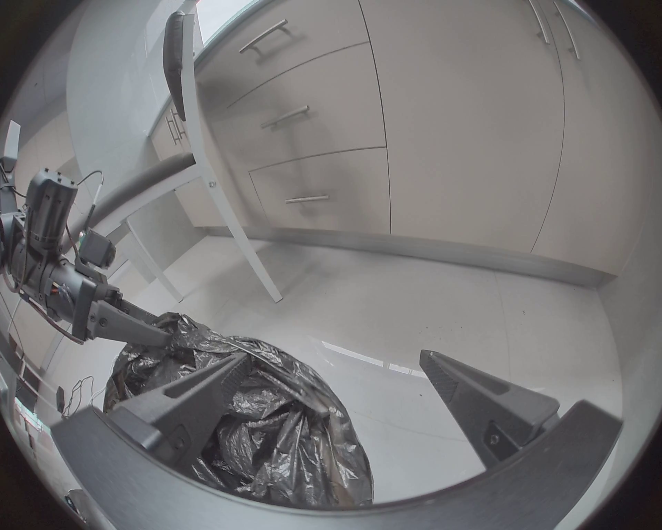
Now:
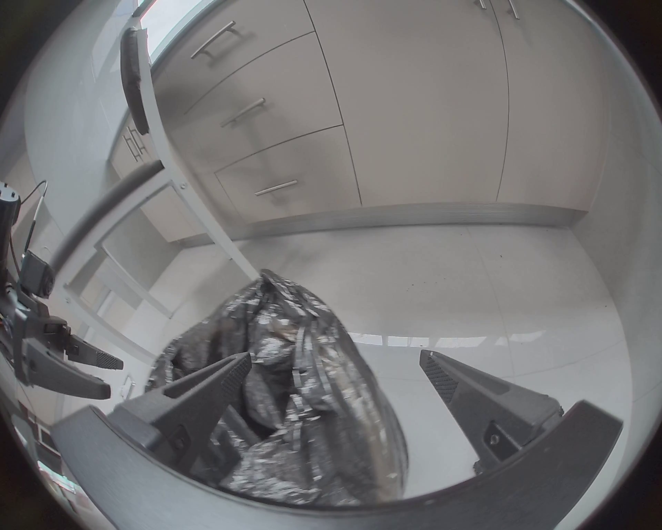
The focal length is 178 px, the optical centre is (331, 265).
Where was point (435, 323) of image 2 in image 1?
hidden
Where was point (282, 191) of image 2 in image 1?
[312, 203]
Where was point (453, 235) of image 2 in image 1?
[479, 279]
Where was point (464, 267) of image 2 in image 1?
[484, 318]
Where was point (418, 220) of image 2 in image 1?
[446, 256]
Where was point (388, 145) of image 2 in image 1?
[429, 176]
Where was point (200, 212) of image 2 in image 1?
[225, 213]
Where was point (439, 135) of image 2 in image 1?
[484, 174]
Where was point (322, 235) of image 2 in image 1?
[345, 253]
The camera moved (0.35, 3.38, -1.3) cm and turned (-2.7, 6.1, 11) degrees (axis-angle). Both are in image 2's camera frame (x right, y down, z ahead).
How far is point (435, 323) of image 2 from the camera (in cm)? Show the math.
In image 1: hidden, so can't triangulate
Depth ≈ 32.4 cm
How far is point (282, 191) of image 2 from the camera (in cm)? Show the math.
In image 1: (312, 203)
Lens distortion: small
Without the rotation = (312, 203) rotated by (2.7, -6.1, -11) degrees = (279, 199)
Parallax in y = 199 - 191 = 8 px, too small to triangulate
Depth ≈ 51.0 cm
